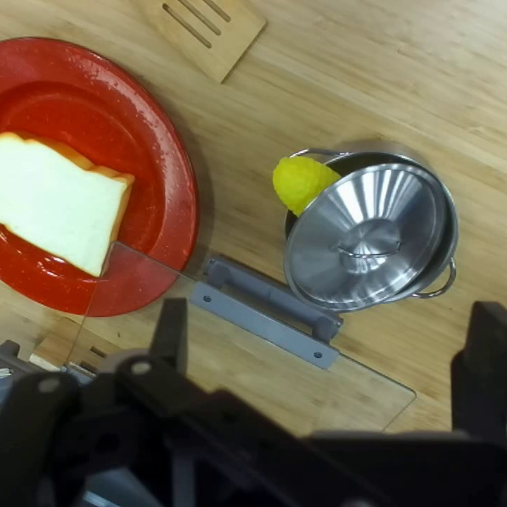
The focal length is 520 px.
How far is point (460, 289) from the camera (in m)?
0.446
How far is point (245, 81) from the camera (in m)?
0.402
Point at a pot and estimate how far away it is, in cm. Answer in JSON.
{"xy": [451, 217], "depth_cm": 36.1}
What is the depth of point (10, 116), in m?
0.460
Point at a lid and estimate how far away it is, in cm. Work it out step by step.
Pixel: (327, 256)
Edge pixels: (304, 298), (430, 173)
Apparent size = sqrt((430 - 304)^2 + (298 - 173)^2) = 177 px
Actual size ≈ 12.2 cm
Distance from the camera = focal length * actual size / apparent size = 520 * 12.2 / 177 = 35.8 cm
